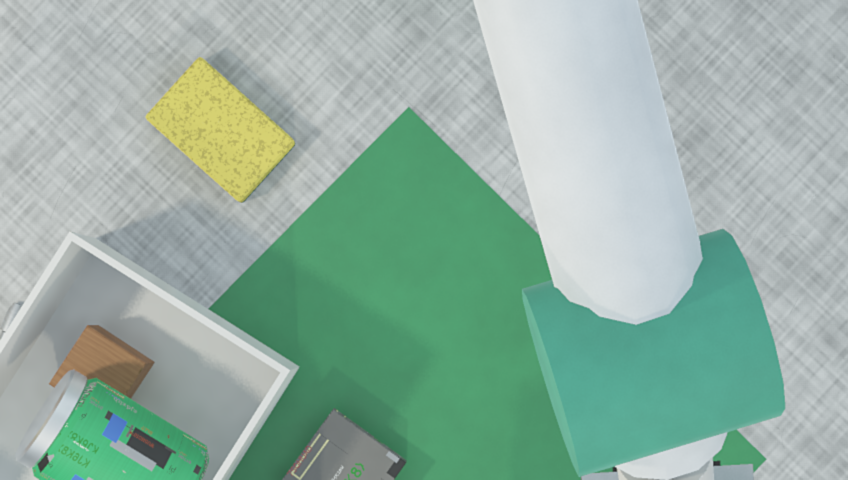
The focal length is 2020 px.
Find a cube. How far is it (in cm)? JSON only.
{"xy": [106, 361], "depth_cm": 160.6}
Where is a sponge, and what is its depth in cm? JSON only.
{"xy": [220, 130], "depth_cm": 164.6}
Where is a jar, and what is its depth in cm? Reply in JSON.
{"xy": [106, 438], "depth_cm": 152.1}
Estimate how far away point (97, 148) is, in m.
1.673
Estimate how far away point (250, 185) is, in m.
1.644
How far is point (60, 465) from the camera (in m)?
1.519
